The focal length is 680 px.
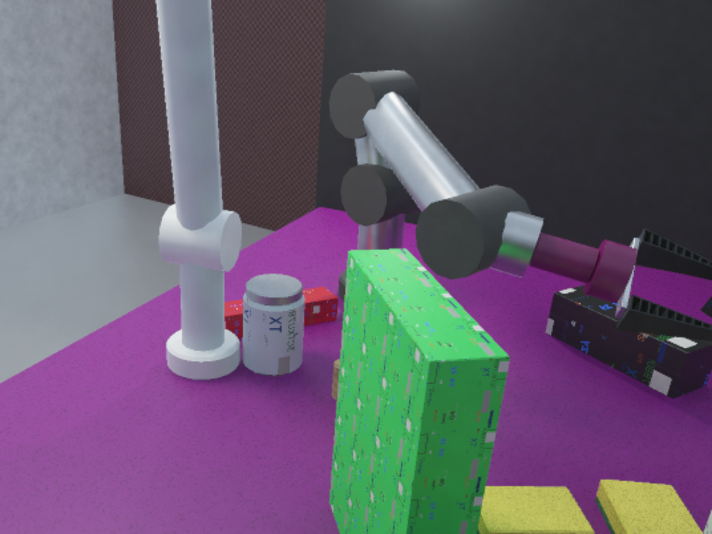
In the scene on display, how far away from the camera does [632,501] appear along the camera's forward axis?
70.1cm

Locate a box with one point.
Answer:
(411, 437)

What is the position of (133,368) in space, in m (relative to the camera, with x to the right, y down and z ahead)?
(-0.302, 0.138, 0.893)

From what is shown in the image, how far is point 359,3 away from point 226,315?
806 millimetres

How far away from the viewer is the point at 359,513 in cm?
58.3

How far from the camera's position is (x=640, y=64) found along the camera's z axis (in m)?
1.299

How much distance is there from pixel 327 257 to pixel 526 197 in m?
0.430

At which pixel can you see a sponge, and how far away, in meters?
(533,521), 0.658 meters

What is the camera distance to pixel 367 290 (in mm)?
540

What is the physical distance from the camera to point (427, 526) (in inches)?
18.61

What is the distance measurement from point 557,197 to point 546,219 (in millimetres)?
50

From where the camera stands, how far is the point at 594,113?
135.2 centimetres

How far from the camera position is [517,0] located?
4.399 feet

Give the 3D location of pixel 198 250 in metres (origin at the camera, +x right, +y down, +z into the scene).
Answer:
(-0.193, -0.020, 0.819)

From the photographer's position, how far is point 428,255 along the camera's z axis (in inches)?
33.32

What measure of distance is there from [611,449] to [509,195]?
1.039 ft
